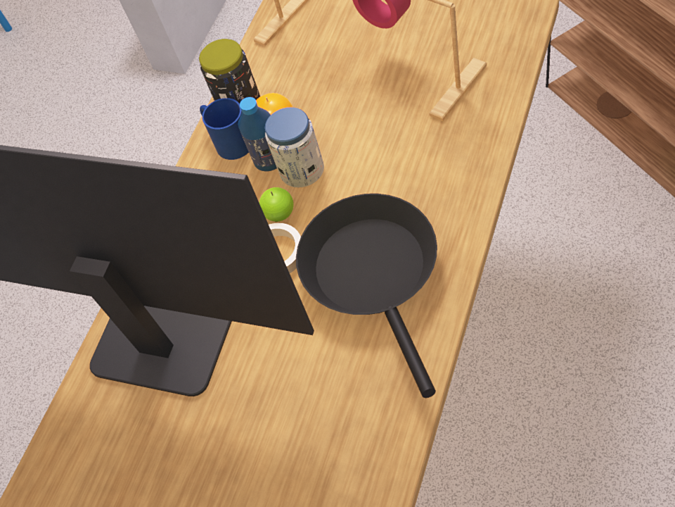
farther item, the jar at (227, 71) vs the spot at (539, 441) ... The spot at (539, 441).
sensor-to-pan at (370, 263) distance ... 1.44m.
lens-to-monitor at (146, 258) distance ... 1.15m.
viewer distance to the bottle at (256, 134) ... 1.50m.
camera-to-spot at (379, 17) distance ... 1.61m.
